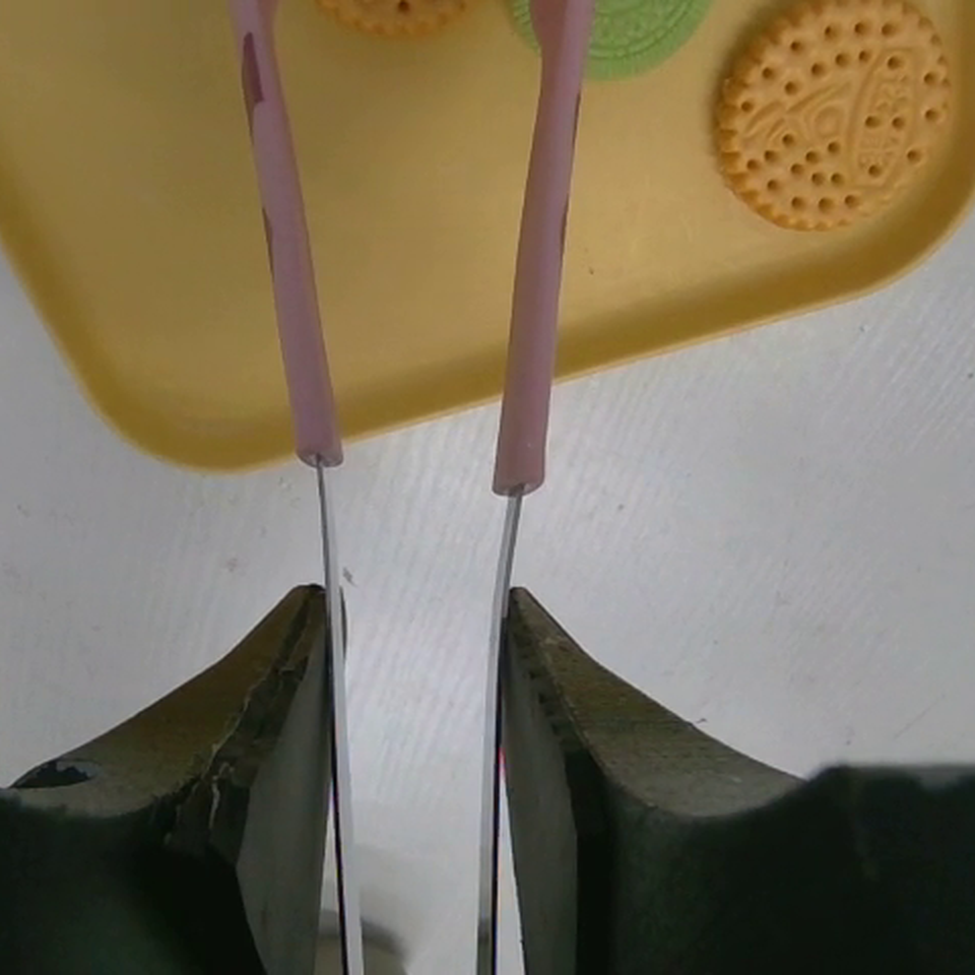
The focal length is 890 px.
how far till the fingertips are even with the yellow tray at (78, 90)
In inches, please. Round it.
4 inches
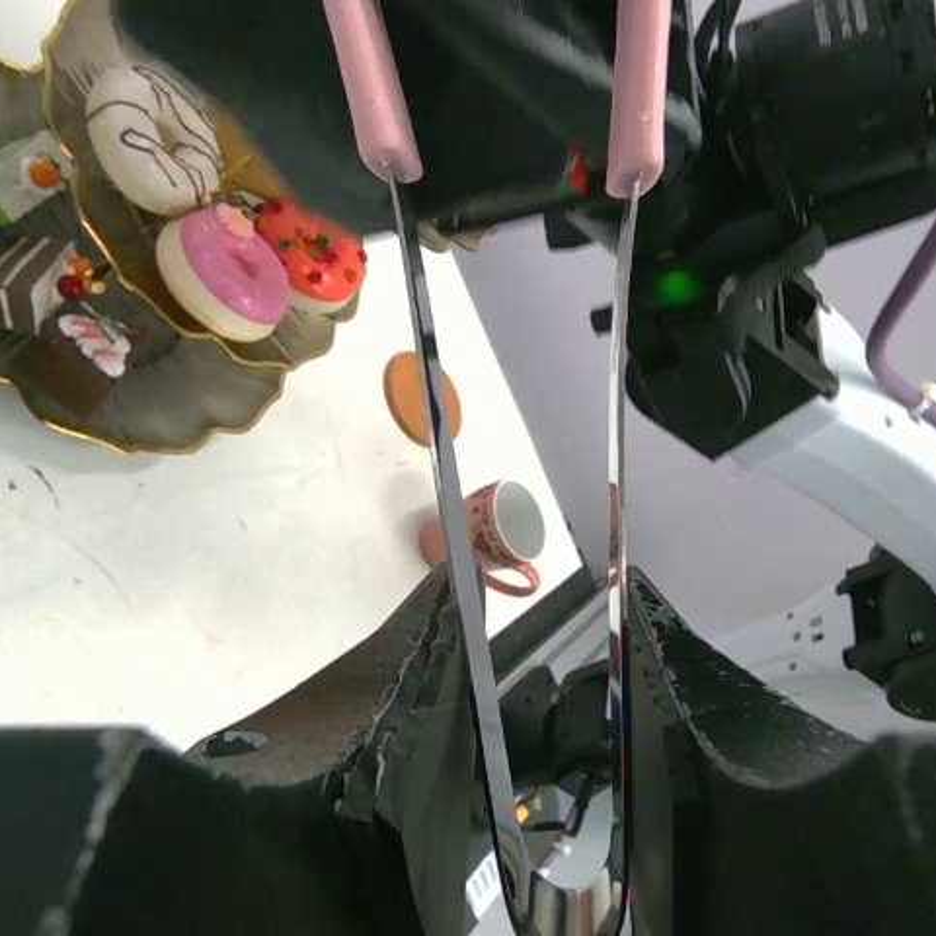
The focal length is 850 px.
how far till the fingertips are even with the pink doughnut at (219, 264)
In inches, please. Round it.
10 inches
